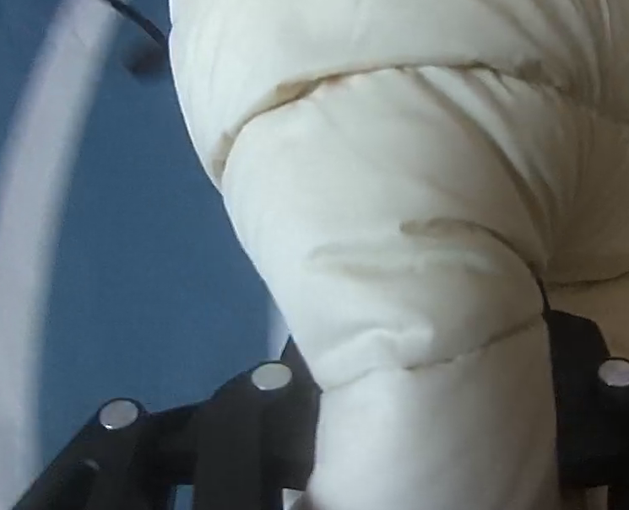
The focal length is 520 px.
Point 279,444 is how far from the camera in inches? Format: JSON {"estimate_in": 3.3}
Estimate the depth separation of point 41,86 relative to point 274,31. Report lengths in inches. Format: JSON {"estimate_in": 5.2}
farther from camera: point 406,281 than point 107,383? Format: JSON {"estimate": false}
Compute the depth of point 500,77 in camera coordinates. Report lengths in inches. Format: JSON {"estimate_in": 3.2}
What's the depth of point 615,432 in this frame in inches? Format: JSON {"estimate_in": 2.8}
